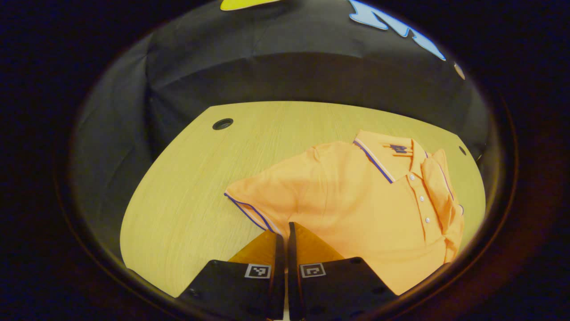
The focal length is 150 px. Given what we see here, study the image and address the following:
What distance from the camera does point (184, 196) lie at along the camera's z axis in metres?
0.18

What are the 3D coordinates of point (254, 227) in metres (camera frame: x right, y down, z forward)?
(-0.036, 0.088, 0.153)

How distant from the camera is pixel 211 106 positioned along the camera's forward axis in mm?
448

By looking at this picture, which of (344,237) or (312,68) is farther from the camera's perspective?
(312,68)

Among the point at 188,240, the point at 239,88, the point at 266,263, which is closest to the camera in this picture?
the point at 266,263

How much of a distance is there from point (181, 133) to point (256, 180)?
0.32 metres

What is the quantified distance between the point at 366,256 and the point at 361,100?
1.493 ft

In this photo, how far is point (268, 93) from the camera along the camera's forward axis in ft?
1.34

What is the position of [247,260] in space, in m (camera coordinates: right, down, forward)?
(-0.025, 0.076, 0.074)

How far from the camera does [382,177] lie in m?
0.19

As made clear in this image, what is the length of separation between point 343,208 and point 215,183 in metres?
0.19

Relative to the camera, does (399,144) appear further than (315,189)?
Yes

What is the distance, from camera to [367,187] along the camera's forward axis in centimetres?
18.0

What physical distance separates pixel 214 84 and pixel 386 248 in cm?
64.8

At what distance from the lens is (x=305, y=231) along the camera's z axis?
12.2 centimetres

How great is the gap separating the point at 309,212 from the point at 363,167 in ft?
0.39

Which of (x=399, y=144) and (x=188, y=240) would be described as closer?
(x=188, y=240)

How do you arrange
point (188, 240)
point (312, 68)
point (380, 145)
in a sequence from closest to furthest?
point (188, 240)
point (380, 145)
point (312, 68)

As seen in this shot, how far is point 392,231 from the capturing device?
127 millimetres

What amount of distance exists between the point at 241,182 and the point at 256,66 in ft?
1.30

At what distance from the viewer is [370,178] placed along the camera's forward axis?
19.1 centimetres

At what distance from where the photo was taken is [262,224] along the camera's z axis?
0.15m

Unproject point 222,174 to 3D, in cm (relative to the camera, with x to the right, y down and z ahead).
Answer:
(-10.0, 2.0, 21.3)
